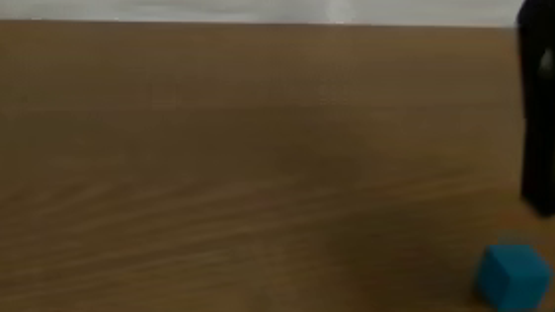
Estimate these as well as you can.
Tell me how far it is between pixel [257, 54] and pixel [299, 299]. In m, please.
0.302
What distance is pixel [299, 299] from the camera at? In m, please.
0.355
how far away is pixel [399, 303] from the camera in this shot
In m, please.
0.364
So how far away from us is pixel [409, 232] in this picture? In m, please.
0.416
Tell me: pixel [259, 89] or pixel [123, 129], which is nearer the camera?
pixel [123, 129]
